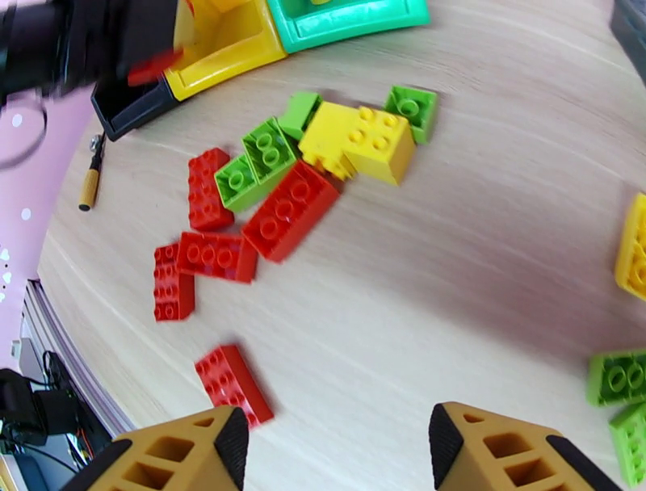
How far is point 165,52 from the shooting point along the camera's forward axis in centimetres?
14.0

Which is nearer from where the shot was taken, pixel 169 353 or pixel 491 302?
pixel 491 302

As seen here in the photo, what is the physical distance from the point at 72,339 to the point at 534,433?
484 mm

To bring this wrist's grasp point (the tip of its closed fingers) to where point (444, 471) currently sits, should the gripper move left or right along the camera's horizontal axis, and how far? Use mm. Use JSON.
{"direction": "right", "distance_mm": 28}

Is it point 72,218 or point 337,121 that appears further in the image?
point 72,218

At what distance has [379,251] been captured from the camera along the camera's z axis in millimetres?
216

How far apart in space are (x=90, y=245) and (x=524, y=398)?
465mm

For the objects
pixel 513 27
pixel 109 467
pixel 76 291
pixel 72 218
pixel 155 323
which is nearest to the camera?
pixel 109 467

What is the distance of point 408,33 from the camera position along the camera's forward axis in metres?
0.24

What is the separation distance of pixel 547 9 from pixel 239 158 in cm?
31.8

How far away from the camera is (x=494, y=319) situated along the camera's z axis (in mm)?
184

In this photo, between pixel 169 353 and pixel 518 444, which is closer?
pixel 518 444

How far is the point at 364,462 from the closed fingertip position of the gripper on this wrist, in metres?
0.14

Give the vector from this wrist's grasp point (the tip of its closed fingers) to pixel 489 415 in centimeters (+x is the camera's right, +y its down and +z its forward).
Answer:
(3.9, -0.6, -1.4)

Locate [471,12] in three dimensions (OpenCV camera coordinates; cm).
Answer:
(12.4, -21.6, 22.1)

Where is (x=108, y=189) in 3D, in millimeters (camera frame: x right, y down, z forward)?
(-278, -80, 343)

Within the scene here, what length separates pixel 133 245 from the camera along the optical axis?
0.991 ft

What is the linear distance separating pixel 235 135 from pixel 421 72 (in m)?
0.17

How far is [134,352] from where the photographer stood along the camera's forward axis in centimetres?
27.9

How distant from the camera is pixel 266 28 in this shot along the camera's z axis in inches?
8.89

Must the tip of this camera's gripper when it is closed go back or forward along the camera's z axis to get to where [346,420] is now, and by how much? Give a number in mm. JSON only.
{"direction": "forward", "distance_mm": 113}

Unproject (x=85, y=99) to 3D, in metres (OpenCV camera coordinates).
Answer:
(-0.452, -0.281, 0.431)

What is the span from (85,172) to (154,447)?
0.48m

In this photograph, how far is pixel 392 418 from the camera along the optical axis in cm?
19.4

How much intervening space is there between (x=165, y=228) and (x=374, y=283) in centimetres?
20.0

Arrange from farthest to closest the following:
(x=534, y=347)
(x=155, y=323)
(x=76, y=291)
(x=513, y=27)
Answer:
(x=76, y=291)
(x=155, y=323)
(x=513, y=27)
(x=534, y=347)

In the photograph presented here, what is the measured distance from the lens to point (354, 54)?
9.90 inches
